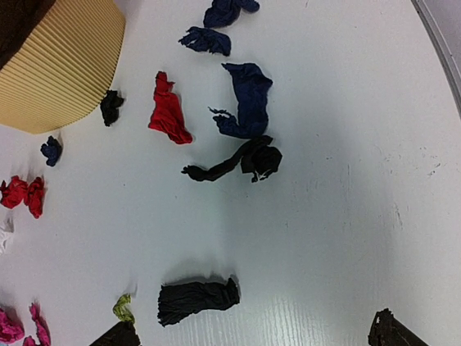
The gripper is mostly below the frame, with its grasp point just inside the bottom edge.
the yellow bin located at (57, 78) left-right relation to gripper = left
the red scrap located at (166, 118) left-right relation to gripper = left
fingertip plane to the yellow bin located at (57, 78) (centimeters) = 20.6
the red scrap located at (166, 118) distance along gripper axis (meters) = 0.212
